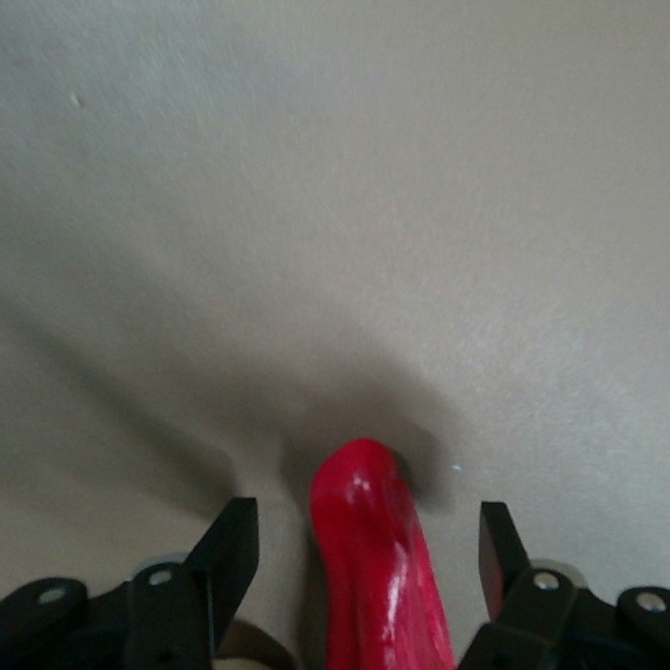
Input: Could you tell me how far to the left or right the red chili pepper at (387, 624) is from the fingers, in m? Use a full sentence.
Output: The sideways correction needed to align the end effector with the red chili pepper is 0.007 m right.
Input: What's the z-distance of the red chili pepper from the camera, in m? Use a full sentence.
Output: Looking through the camera, the red chili pepper is about 0.139 m away.
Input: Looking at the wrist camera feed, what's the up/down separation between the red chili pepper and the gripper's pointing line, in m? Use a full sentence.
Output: The up/down offset of the red chili pepper from the tool axis, in the end effector's frame, is 0.009 m down.
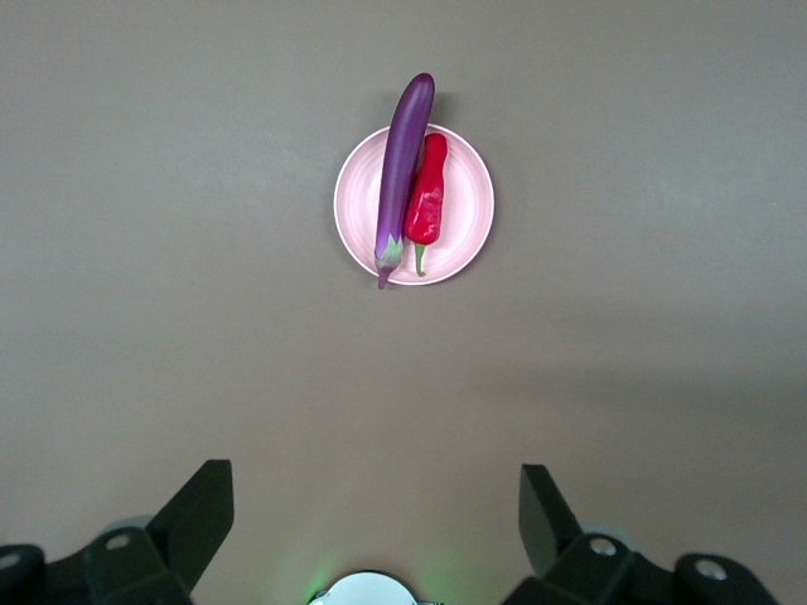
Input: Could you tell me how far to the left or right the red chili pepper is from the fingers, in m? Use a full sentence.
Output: The sideways correction needed to align the end effector with the red chili pepper is 0.029 m right.
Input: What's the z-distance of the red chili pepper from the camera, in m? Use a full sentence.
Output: Looking through the camera, the red chili pepper is about 0.574 m away.
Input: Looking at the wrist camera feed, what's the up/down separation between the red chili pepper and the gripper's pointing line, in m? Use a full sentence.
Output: The up/down offset of the red chili pepper from the tool axis, in the end effector's frame, is 0.136 m up.
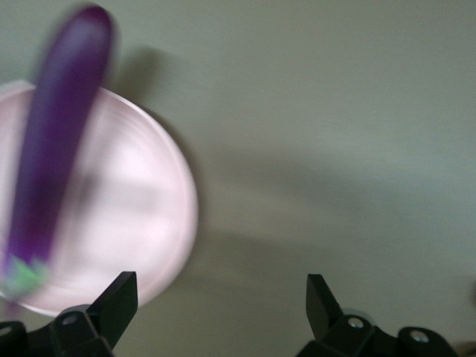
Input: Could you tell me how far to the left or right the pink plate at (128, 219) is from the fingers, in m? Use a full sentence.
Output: The sideways correction needed to align the end effector with the pink plate is 0.090 m left.
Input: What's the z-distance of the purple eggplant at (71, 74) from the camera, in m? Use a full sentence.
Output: Looking through the camera, the purple eggplant is about 0.180 m away.
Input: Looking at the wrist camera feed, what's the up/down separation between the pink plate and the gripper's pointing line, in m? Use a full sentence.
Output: The up/down offset of the pink plate from the tool axis, in the end effector's frame, is 0.021 m up.
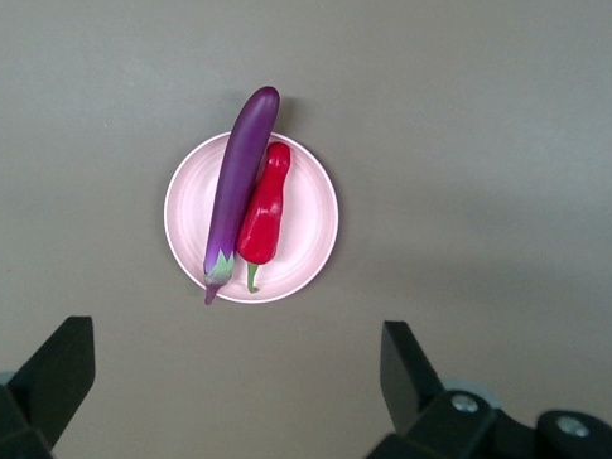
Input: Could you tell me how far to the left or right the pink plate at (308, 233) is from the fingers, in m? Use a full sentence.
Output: The sideways correction needed to align the end effector with the pink plate is 0.055 m right.
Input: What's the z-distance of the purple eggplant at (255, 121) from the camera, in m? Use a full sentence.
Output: Looking through the camera, the purple eggplant is about 0.507 m away.
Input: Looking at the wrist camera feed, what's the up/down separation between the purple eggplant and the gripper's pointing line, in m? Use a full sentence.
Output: The up/down offset of the purple eggplant from the tool axis, in the end effector's frame, is 0.076 m up.
